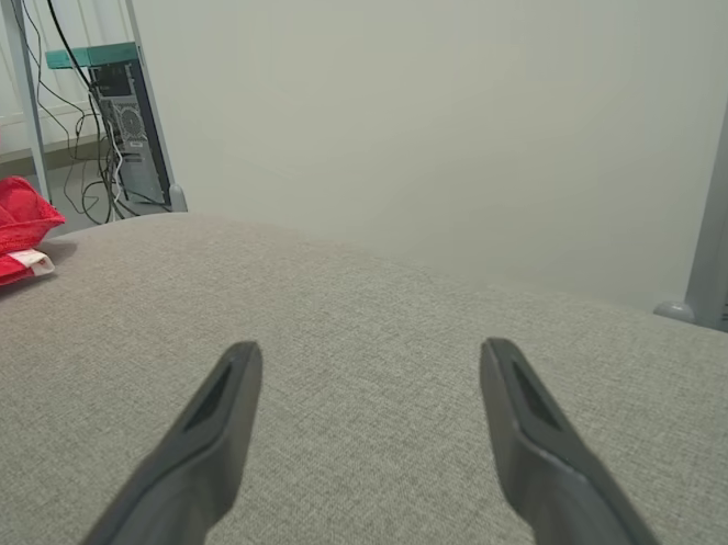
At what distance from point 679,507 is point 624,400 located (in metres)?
0.053

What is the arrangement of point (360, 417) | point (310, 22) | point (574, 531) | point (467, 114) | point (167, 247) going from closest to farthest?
1. point (574, 531)
2. point (360, 417)
3. point (167, 247)
4. point (467, 114)
5. point (310, 22)

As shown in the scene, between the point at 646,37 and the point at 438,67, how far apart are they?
0.214m

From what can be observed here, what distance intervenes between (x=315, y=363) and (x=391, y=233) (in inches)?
20.41

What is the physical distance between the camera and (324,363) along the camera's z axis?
237mm

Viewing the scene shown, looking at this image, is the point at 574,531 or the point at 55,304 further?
the point at 55,304

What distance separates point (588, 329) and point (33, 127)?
5.651 feet

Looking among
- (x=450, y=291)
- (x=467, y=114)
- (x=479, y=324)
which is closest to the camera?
(x=479, y=324)

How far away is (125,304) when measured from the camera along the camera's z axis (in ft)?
1.038

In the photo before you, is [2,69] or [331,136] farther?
[2,69]

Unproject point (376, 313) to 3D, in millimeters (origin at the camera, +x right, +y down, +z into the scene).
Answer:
(7, 22, 284)

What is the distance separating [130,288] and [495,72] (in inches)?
16.74

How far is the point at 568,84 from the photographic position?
1.728 feet

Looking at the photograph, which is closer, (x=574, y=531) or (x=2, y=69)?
(x=574, y=531)

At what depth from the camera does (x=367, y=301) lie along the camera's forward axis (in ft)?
0.982

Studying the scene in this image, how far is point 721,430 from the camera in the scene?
0.607ft

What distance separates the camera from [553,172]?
1.857ft

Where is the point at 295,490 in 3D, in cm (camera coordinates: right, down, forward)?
(-2.2, 7.0, 16.8)

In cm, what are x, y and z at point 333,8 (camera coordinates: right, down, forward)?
(-3.7, -32.0, 67.2)

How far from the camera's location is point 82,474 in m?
0.185

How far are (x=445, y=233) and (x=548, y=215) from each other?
0.457 ft

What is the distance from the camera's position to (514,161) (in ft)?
1.934

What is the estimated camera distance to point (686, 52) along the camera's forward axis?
457mm
